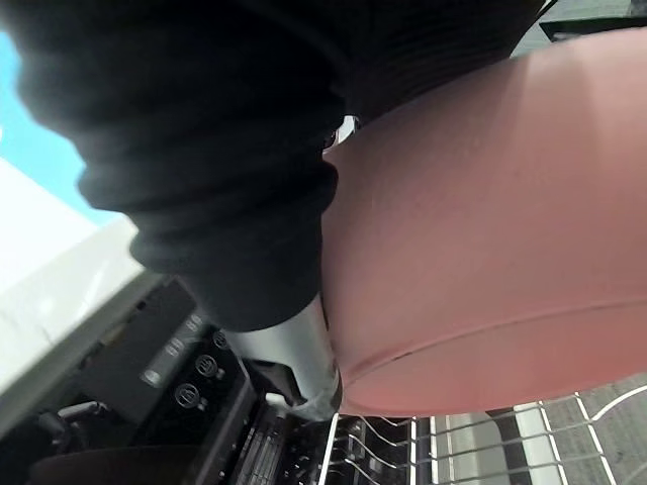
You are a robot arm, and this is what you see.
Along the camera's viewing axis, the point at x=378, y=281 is 0.073 m out.
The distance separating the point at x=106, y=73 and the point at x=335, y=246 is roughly 0.053 m.
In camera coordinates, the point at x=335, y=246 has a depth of 0.076 m.
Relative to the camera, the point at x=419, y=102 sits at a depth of 0.067 m.
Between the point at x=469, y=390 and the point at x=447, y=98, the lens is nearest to the point at x=447, y=98.
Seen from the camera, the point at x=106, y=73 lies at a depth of 0.038 m.
